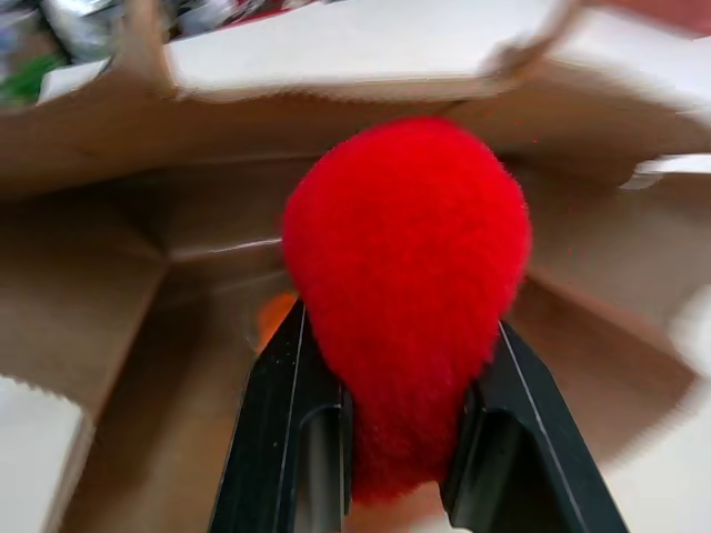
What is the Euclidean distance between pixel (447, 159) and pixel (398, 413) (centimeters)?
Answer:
3.6 cm.
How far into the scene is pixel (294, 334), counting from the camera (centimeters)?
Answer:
6.9 cm.
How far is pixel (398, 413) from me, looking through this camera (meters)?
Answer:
0.060 m.
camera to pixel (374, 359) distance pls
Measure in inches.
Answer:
2.3 in.
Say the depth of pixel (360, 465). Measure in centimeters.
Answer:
6.6 cm.
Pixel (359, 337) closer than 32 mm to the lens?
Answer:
No.
